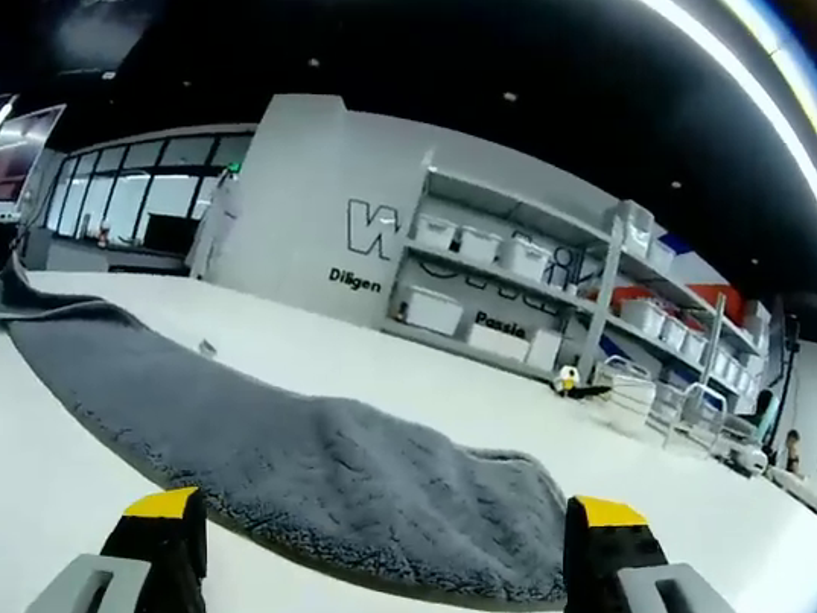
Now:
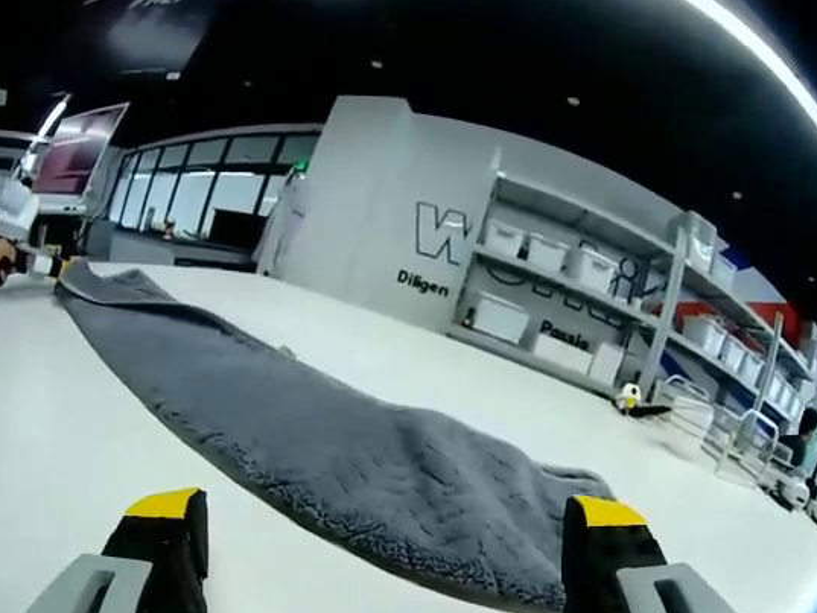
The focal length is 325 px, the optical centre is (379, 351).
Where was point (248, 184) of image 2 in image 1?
[182, 187]
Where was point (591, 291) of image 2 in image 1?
[524, 280]
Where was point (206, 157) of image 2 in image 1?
[142, 160]
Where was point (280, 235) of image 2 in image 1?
[213, 237]
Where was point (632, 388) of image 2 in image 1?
[569, 370]
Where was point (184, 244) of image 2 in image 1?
[119, 250]
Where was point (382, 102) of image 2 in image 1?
[318, 100]
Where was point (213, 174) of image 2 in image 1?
[148, 177]
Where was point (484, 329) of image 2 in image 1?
[418, 322]
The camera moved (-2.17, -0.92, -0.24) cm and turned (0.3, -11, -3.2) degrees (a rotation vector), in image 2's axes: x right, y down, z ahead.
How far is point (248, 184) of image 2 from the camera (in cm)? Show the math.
Match in image 1: (182, 187)
Lens distortion: too large to triangulate
Depth by eye ≈ 369.7 cm
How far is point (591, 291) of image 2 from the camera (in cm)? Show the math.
Match in image 1: (524, 280)
Lens distortion: too large to triangulate
Depth by eye ≈ 172.8 cm
